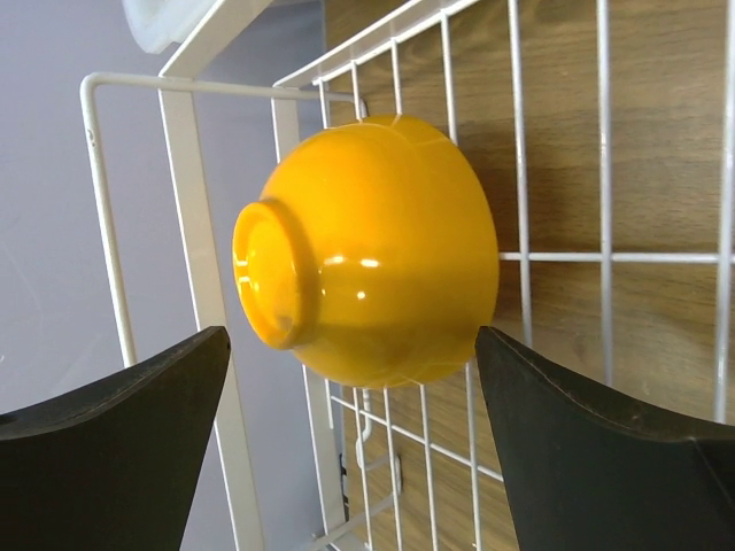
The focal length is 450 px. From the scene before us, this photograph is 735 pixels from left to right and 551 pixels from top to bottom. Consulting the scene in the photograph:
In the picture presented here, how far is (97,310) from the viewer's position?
10.41 inches

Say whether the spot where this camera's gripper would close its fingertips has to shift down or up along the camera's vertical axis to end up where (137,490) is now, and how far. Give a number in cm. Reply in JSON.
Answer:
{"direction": "down", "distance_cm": 2.5}

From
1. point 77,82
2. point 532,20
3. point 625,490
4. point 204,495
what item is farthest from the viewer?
point 204,495

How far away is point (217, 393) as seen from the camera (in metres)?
0.14

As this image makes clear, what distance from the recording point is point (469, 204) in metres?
0.15

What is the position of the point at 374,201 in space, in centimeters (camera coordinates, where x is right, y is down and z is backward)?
(0.1, -2.4, -13.8)

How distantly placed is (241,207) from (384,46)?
0.17 m

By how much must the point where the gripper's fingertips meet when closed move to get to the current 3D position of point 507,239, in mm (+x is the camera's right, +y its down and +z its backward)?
(66, -37, -49)

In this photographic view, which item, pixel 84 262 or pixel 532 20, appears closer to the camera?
pixel 532 20

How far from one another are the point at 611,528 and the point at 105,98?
0.964 ft

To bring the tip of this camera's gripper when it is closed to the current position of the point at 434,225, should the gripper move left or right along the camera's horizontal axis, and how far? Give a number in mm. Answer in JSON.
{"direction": "right", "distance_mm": 26}

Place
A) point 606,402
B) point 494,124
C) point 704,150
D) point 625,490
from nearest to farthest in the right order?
1. point 625,490
2. point 606,402
3. point 704,150
4. point 494,124

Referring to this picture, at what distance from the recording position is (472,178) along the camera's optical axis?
0.15 m

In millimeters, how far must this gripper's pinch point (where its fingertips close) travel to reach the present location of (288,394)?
233

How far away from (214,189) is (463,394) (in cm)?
20.1

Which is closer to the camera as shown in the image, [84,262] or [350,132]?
[350,132]

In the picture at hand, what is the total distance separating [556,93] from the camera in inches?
6.65

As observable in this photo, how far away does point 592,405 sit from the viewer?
0.08 metres

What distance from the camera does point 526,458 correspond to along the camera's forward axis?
0.10 metres

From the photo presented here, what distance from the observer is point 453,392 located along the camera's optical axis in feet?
0.80

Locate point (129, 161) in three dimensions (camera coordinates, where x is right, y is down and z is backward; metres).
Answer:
(-0.141, -0.070, -0.261)

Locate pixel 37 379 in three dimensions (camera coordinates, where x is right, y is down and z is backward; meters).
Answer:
(-0.189, 0.056, -0.252)

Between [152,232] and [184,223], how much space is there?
0.09m

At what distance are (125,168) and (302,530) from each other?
0.34 m

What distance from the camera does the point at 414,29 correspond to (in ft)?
0.53

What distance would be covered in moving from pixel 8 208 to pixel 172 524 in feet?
0.69

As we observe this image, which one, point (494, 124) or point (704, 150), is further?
point (494, 124)
